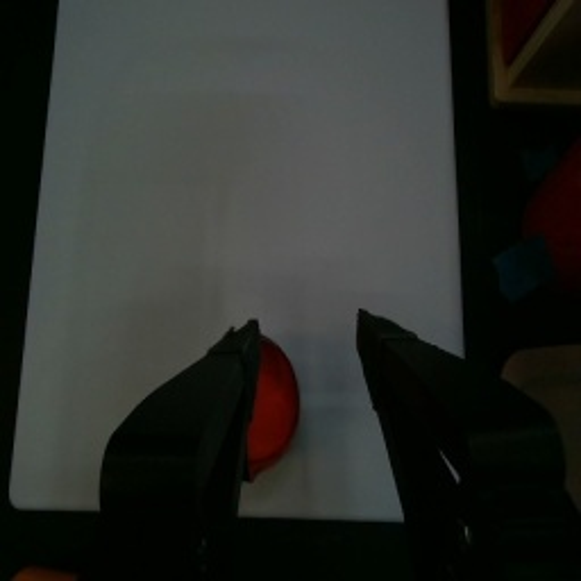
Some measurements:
Estimate how far from the lens the point at column 203, row 441 is.
a: 35.6 cm b: 7.5 cm c: 77.8 cm d: 16.3 cm
Answer: b
What is the distance between the camera and the white cutting board at column 250, row 160?
a: 23.7 cm b: 56.2 cm c: 36.5 cm
Answer: a
camera to the point at column 103, row 78 distance pls
a: 5.4 cm b: 11.5 cm c: 24.5 cm d: 51.9 cm
Answer: c
For the point at column 205, row 402 and the point at column 548, row 187, whose distance to the camera is larger?
a: the point at column 548, row 187 b: the point at column 205, row 402
Answer: a
Estimate the true distance between the point at column 548, row 187 and the white cutting board at column 250, row 160.
a: 18.6 cm b: 9.5 cm
Answer: a
